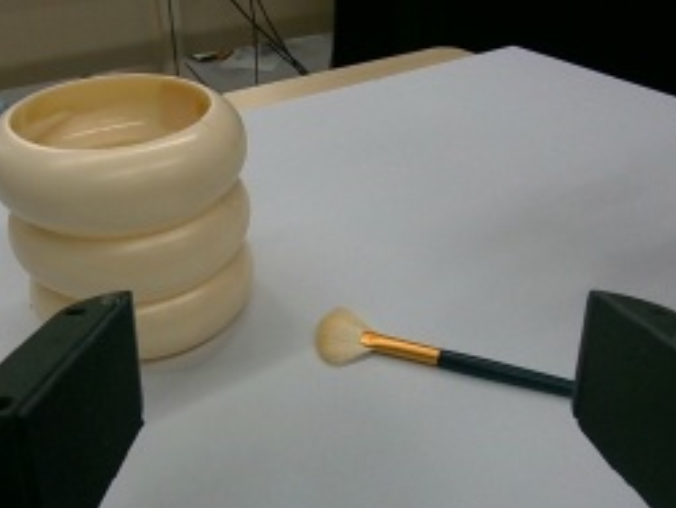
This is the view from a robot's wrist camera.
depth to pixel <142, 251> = 21.8 centimetres
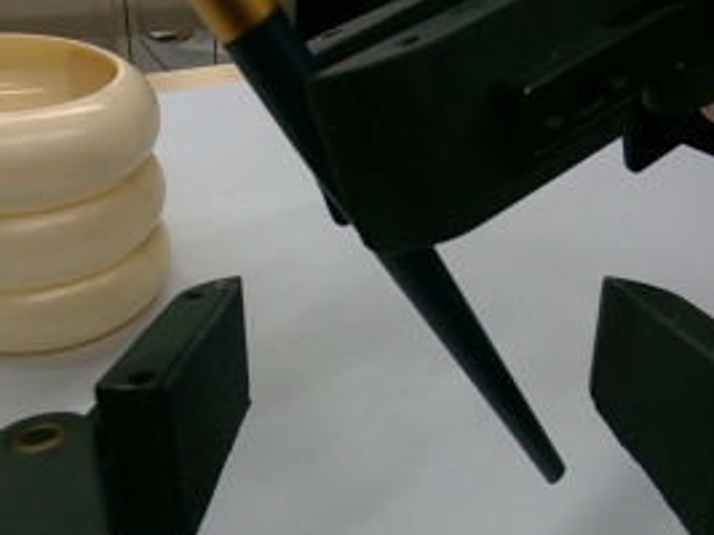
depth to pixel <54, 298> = 20.3 centimetres
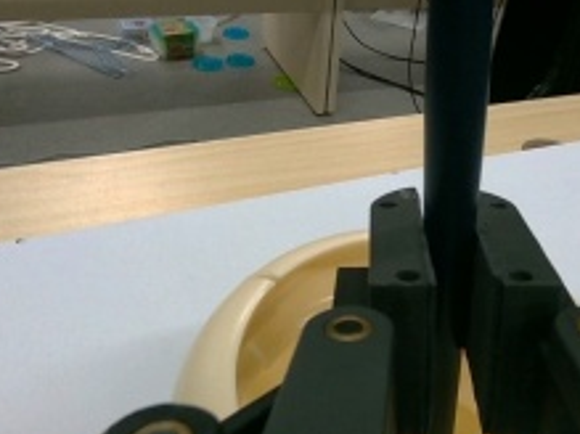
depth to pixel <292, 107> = 181.2 centimetres
